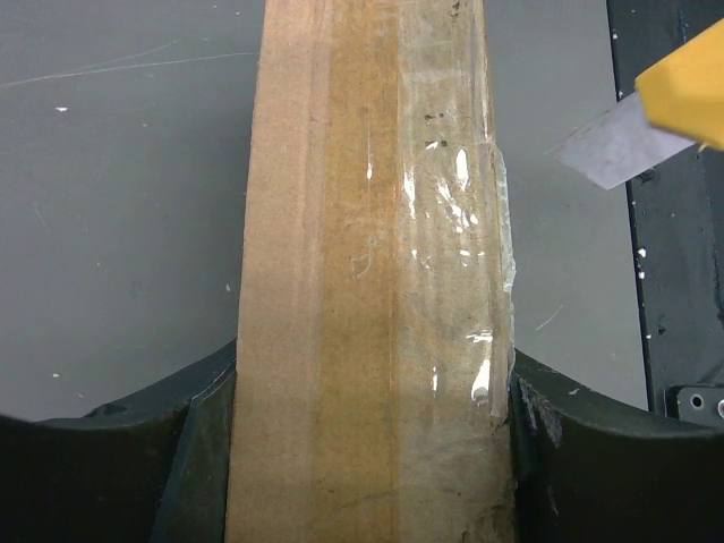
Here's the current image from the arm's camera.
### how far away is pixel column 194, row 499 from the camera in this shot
I'd estimate 78 mm.

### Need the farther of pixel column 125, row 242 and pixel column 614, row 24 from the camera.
Pixel column 614, row 24 is the farther one.

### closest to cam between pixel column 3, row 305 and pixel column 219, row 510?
Pixel column 219, row 510 is nearer the lens.

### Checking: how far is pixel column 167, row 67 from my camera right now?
Roughly 304 mm from the viewpoint.

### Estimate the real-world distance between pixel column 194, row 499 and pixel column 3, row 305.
Best guess: 254 mm.

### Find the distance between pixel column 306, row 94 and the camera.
Approximately 110 mm.

